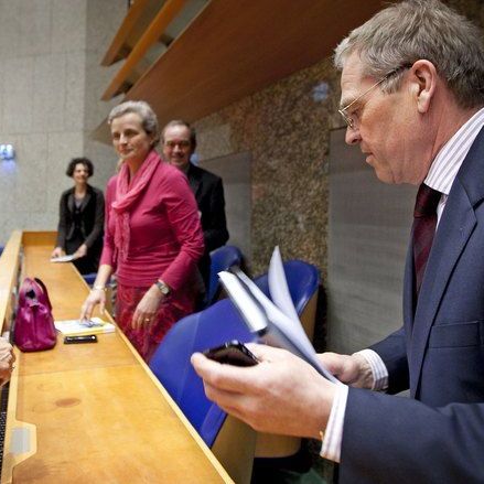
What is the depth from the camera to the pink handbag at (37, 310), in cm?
183.7
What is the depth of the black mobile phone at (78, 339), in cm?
193.9
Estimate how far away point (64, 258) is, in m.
4.602
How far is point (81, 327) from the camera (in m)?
2.105
